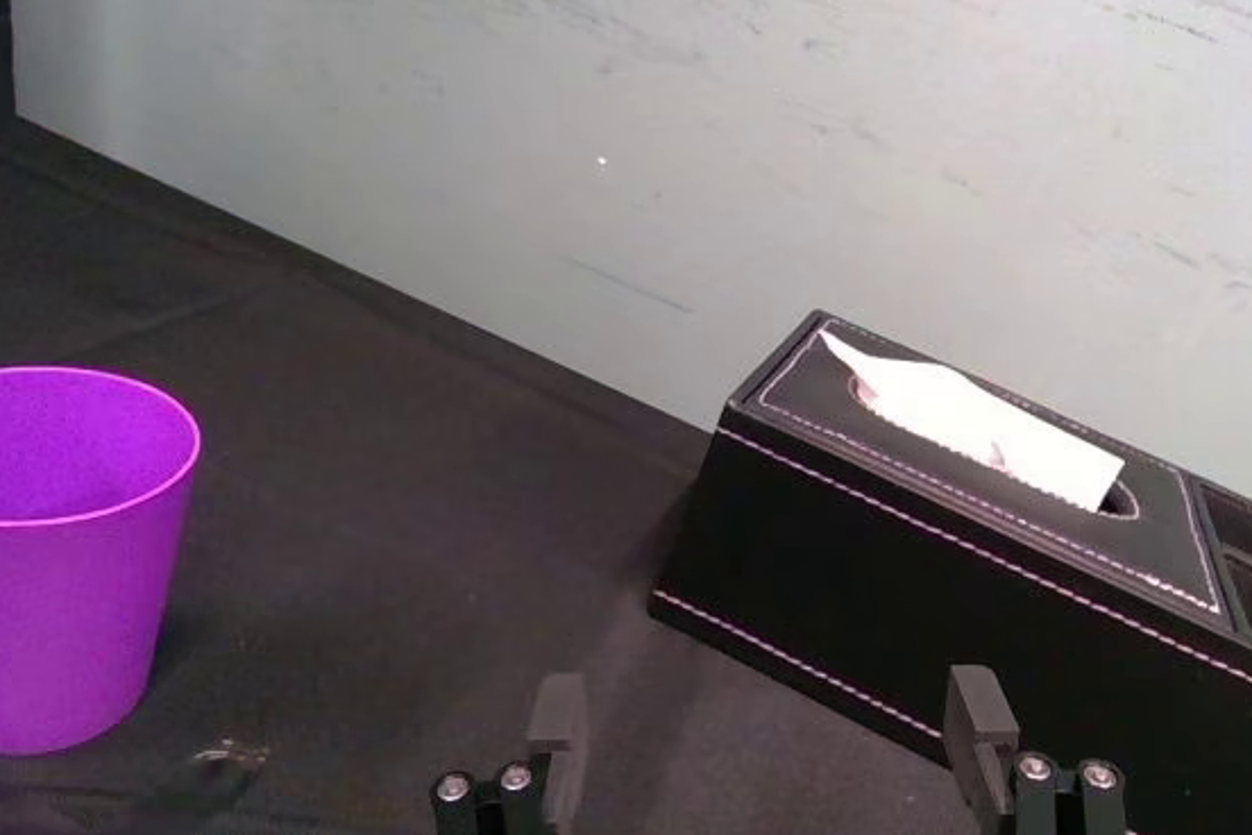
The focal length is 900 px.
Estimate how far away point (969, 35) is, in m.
0.599
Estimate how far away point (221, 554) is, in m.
0.298
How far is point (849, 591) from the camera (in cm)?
30.3
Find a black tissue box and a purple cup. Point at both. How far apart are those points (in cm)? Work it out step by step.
Black tissue box: at (1187, 636), depth ≈ 26.7 cm
Purple cup: at (82, 452), depth ≈ 23.4 cm
Gap across the image ≈ 31.5 cm
Depth gap = 26.7 - 23.4 = 3.3 cm
Total distance = sqrt(gap across the image^2 + depth gap^2) = sqrt(31.5^2 + 3.3^2) = 31.7 cm
